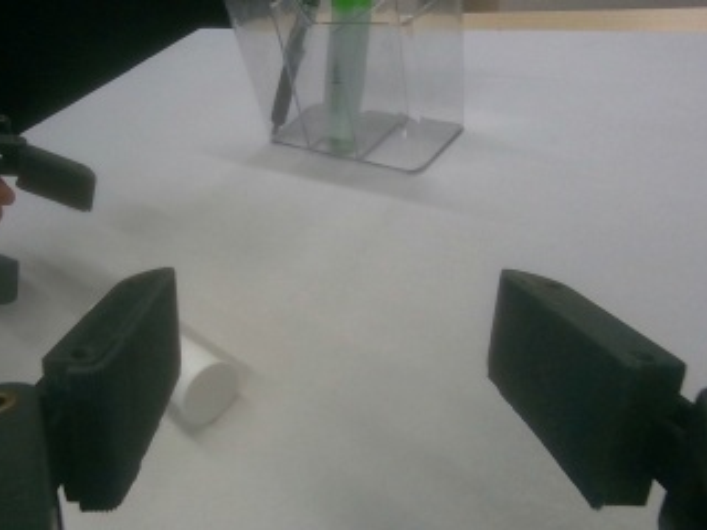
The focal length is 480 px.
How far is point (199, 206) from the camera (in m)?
0.317
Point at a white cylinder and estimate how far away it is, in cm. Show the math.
Pixel: (208, 380)
Edges: (198, 424), (211, 354)
Size in pixels = sqrt((211 - 198)**2 + (424 - 354)**2) = 71 px
True size ~ 2.9 cm
Distance = focal length * true size / size in pixels = 480 * 2.9 / 71 = 19.6 cm
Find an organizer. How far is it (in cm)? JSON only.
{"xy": [354, 60], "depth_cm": 25.4}
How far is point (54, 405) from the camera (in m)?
0.066
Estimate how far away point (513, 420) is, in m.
0.166
